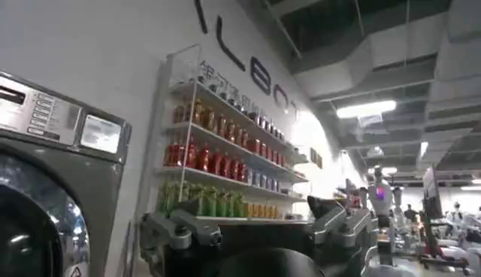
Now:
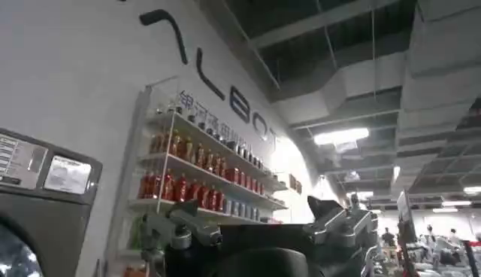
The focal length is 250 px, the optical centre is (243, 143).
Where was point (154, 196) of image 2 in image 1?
[179, 164]
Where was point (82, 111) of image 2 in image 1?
[107, 81]
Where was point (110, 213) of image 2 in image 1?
[138, 180]
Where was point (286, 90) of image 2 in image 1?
[309, 61]
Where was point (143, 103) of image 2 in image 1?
[165, 73]
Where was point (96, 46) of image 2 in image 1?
[117, 14]
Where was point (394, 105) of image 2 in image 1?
[426, 75]
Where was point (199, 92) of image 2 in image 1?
[220, 63]
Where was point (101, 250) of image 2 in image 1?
[132, 213]
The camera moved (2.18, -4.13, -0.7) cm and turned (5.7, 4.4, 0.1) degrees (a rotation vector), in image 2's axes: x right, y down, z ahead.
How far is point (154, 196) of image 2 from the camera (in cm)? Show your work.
In image 1: (179, 164)
Lens distortion: small
Corrected for the turn = (179, 164) rotated by (-5.7, -4.4, -0.1) degrees = (157, 190)
Parallax in y = 190 - 196 = -6 px, too small to triangulate
Depth ≈ 164.3 cm
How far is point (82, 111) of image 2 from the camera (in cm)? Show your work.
In image 1: (107, 81)
Lens distortion: small
Corrected for the turn = (107, 81) rotated by (-5.7, -4.4, -0.1) degrees = (84, 105)
Parallax in y = 105 - 111 = -6 px, too small to triangulate
Depth ≈ 158.3 cm
